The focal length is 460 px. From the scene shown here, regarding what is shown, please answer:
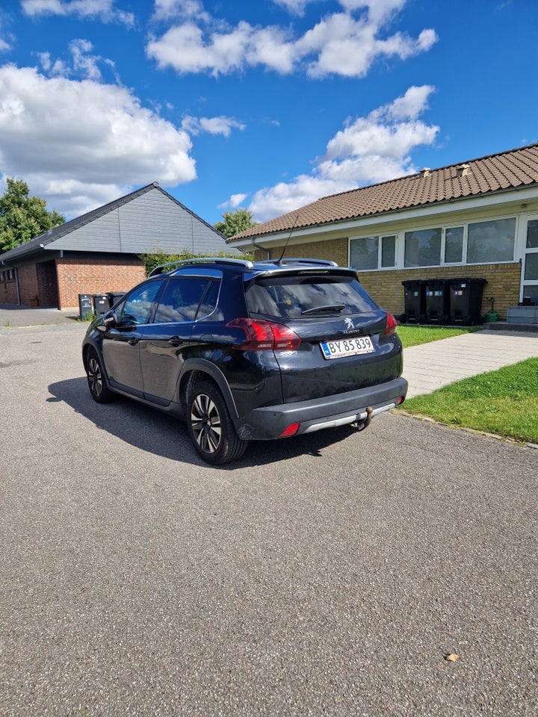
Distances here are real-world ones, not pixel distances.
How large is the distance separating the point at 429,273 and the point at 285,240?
597 cm

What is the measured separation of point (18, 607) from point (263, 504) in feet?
4.92

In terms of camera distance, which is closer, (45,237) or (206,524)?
(206,524)

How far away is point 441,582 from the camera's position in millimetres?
2297

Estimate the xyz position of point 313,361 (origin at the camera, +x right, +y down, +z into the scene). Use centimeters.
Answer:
(34, 2, 347)

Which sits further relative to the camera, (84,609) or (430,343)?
(430,343)

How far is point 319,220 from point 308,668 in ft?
52.8

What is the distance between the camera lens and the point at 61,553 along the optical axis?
8.56 feet

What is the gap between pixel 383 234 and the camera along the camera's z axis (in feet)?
49.9

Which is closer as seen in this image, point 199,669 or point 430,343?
point 199,669

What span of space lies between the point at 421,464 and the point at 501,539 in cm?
113

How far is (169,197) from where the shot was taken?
96.0ft

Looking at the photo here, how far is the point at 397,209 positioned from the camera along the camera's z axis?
535 inches

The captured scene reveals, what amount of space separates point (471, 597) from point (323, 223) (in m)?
14.9

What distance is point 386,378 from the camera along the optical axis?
13.2 feet

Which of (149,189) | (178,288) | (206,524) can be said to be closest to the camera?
(206,524)

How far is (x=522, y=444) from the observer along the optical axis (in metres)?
4.11

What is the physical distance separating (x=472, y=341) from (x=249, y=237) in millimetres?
11534

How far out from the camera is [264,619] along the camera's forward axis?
2068 millimetres

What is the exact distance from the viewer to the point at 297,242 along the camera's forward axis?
18203mm

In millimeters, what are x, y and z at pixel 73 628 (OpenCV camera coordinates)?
(-866, 1197, 2037)

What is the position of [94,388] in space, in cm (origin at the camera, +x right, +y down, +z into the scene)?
(-230, 39, 607)

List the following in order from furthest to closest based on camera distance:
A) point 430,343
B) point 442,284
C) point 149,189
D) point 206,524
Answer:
1. point 149,189
2. point 442,284
3. point 430,343
4. point 206,524
